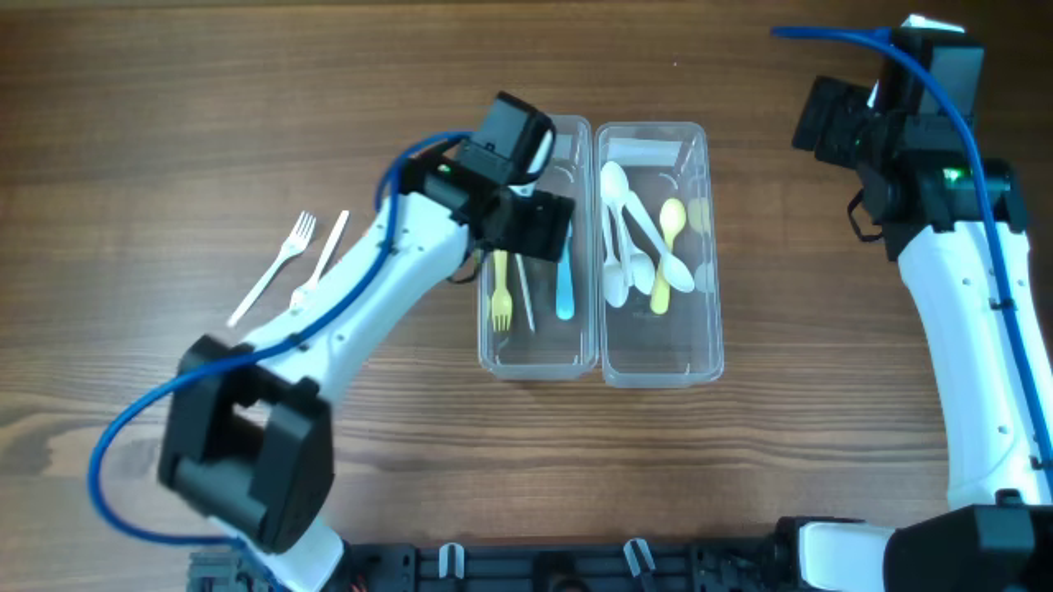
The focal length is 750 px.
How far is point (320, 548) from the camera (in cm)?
63.7
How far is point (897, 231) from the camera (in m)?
0.516
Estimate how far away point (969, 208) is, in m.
0.482
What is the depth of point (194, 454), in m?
0.447
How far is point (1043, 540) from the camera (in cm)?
45.8
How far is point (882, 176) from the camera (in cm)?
51.2
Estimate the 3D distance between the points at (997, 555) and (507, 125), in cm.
43.7
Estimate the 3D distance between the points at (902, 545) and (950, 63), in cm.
32.0
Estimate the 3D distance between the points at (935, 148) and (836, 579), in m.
0.351
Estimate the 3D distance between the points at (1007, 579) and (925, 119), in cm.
30.2
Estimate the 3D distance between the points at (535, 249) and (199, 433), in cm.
37.7
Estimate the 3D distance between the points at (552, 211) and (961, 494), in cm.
44.1
